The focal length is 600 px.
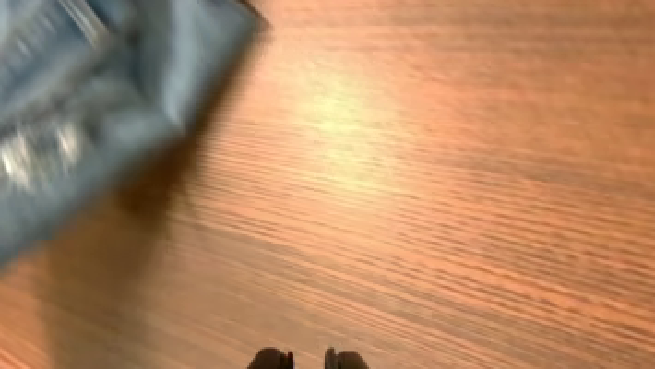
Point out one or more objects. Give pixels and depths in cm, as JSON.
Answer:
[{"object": "jeans", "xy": [39, 21], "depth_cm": 30.9}]

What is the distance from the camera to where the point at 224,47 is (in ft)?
1.071

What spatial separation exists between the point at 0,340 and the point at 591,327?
40.8cm

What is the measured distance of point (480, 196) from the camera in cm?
24.7

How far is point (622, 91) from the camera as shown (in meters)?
0.220

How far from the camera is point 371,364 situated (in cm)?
26.9

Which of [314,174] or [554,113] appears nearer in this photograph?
[554,113]

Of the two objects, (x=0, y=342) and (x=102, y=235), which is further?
(x=0, y=342)

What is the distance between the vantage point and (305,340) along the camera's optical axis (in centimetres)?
29.0

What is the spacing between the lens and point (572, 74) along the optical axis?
23.0 centimetres

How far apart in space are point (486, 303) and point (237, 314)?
0.133m

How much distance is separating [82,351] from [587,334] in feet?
1.000

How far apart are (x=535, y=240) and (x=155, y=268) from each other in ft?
0.713

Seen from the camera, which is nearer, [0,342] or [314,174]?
[314,174]

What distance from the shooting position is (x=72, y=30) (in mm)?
311

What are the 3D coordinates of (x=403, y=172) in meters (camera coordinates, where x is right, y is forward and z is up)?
(0.033, 0.267, 0.006)

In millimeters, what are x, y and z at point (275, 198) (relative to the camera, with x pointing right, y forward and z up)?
(-26, 305, -7)

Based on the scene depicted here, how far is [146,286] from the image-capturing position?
0.355 meters
